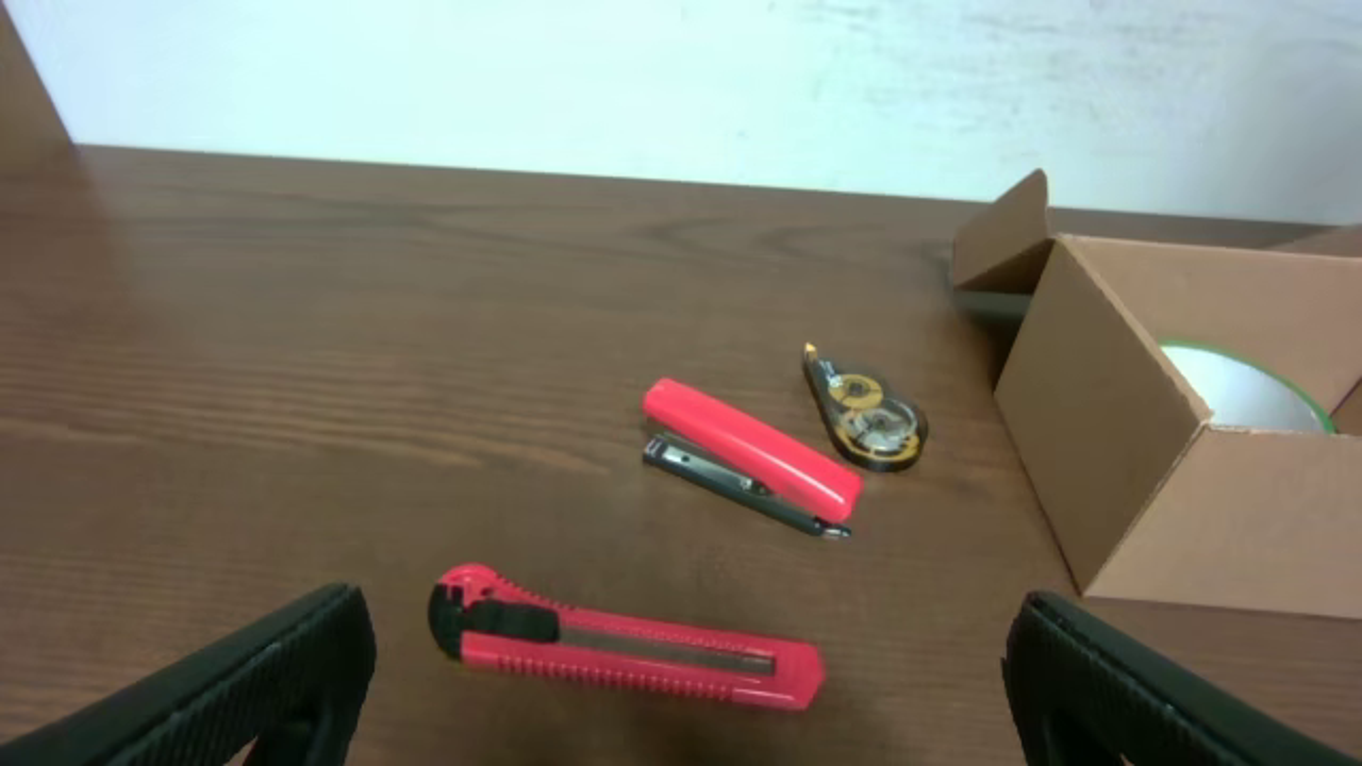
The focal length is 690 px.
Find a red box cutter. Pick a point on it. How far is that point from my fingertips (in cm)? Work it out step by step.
Where the fingertips would meet: pixel (679, 629), depth: about 9.5 cm
Red box cutter: pixel (503, 628), depth: about 24.6 cm
Forward = object depth - fingertip depth = 24.6 - 9.5 = 15.1 cm
Right of the fingertips: about -6.5 cm
Down from the fingertips: about 5.3 cm
Straight-line distance = sqrt(forward^2 + right^2 + down^2) = sqrt(15.1^2 + (-6.5)^2 + 5.3^2) = 17.3 cm
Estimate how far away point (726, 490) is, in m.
0.312
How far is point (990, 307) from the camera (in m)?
0.462
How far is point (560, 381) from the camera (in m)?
0.377
